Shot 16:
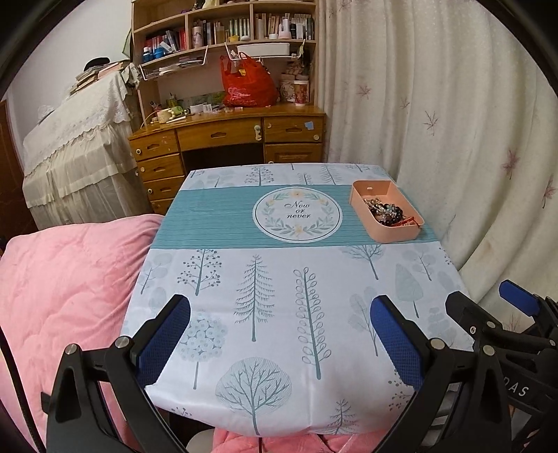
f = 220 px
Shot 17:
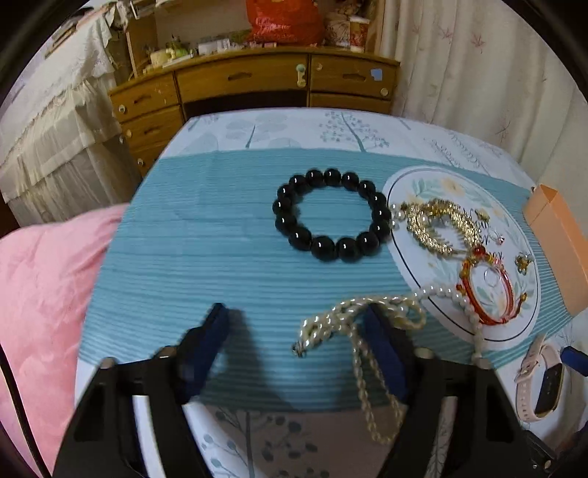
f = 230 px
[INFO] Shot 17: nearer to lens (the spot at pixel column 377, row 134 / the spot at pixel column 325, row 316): spot at pixel column 325, row 316
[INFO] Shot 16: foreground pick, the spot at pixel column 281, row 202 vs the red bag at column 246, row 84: spot at pixel column 281, row 202
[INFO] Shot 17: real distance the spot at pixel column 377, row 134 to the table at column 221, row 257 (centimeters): 24.7
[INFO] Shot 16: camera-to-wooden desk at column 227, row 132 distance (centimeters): 106.2
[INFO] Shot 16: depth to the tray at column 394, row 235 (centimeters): 39.6
